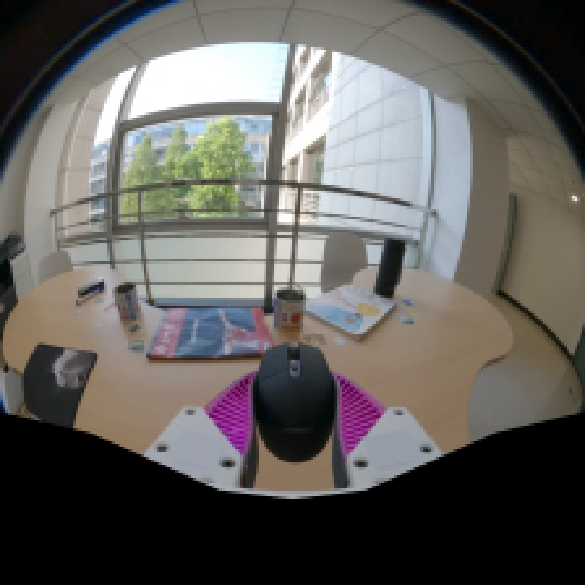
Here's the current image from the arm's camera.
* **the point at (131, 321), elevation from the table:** 0.0 centimetres
